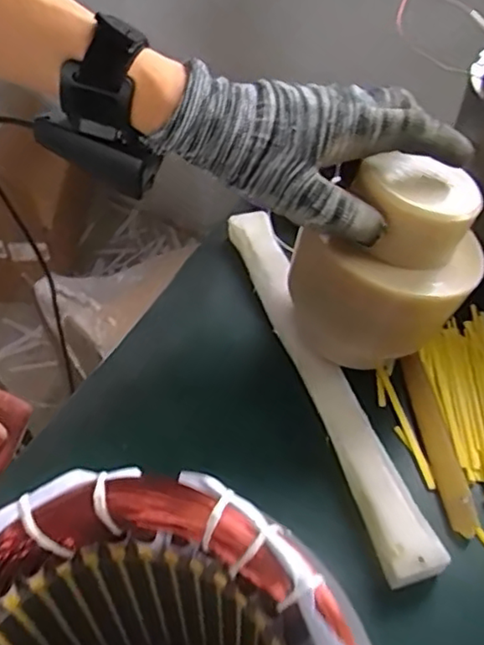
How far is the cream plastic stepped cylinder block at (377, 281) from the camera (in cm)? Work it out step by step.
Endpoints: (378, 154), (378, 368)
Physical span ≈ 13.1 cm
Apparent span = 368 − 154 = 214 px
Focal length ≈ 630 px
Distance from the camera = focal length × physical span / apparent span = 630 × 13.1 / 214 = 38.6 cm
